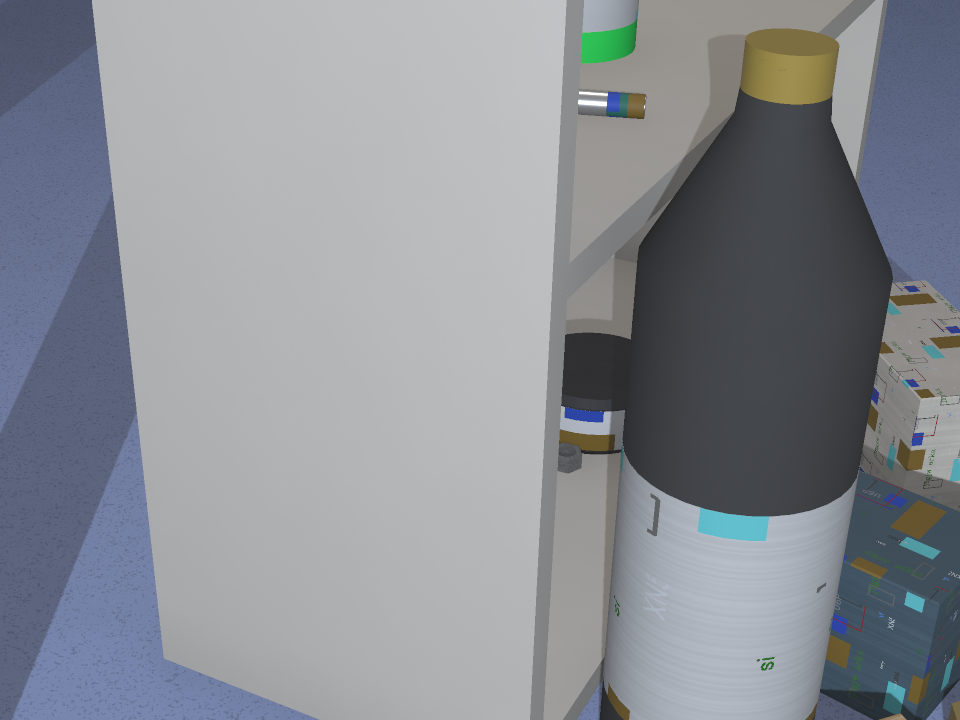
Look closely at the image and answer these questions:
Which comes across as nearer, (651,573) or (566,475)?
(651,573)

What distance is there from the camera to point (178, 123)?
0.526 m

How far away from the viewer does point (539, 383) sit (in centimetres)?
50.2

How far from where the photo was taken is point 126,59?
524 mm

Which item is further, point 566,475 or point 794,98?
point 566,475

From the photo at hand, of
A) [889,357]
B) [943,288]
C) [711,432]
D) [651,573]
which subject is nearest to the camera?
[711,432]

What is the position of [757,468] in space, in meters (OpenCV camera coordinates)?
(0.095, 0.037, 0.499)

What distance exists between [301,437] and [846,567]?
0.240 meters

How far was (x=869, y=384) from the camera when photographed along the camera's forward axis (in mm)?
506

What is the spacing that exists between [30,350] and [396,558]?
0.436 metres

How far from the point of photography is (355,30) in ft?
1.557

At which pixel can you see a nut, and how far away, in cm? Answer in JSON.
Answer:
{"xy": [569, 458], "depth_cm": 78.2}

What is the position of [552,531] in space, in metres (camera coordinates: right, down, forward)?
(0.027, 0.064, 0.545)

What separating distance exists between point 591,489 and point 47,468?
0.299 meters

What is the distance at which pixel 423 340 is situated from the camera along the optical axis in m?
0.518

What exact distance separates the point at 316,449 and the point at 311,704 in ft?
0.441

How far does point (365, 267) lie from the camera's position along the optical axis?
51.5 cm

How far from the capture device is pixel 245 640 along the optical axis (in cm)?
63.6
